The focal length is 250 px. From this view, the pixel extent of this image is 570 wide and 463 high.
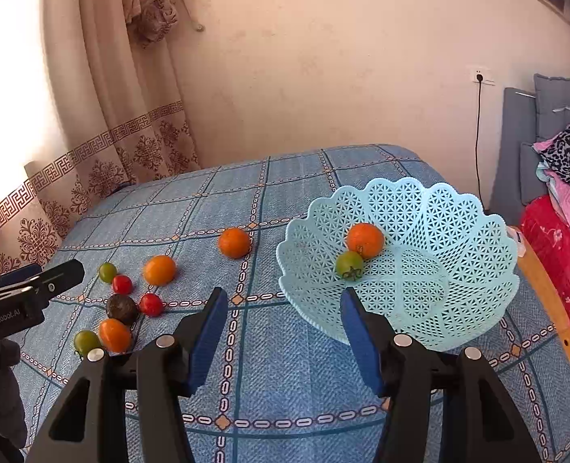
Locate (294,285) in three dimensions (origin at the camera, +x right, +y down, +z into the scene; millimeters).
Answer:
(7, 43, 197)

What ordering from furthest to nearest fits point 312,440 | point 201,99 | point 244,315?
point 201,99, point 244,315, point 312,440

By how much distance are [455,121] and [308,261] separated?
126.5 centimetres

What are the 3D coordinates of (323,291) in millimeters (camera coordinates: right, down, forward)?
(35, 54, 220)

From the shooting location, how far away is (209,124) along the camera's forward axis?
3.619 ft

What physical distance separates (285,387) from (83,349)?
220mm

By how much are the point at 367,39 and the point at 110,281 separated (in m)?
1.22

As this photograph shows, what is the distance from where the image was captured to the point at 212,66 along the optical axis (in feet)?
3.05

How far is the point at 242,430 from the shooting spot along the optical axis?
14.2 cm

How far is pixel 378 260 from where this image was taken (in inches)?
9.74

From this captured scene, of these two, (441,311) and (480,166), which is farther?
(480,166)

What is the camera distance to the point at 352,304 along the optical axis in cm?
10.3

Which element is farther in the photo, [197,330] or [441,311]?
[441,311]

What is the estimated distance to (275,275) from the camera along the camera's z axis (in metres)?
0.27

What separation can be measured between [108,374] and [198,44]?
1.26 m

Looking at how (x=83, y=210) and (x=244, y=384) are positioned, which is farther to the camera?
(x=83, y=210)

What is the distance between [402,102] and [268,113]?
2.105ft

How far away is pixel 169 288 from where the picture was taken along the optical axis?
0.28 m

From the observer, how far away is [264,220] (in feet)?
1.16

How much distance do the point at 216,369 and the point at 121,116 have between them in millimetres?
865

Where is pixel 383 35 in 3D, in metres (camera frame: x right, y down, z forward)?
(0.444, -0.868, 0.787)

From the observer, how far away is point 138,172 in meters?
0.80

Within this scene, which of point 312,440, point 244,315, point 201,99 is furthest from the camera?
point 201,99
